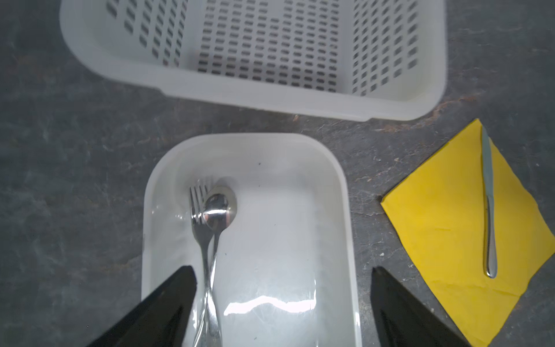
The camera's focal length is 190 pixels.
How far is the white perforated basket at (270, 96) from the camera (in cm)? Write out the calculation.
Real size ≈ 25.1 cm
Edge pixels: (79, 60), (446, 60)
Apparent size = 446 − 79 = 367 px
Distance = focal length × real size / apparent size = 190 × 25.1 / 367 = 13.0 cm
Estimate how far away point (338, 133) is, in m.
0.245
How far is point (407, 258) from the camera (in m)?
0.239
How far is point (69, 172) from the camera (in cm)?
19.9
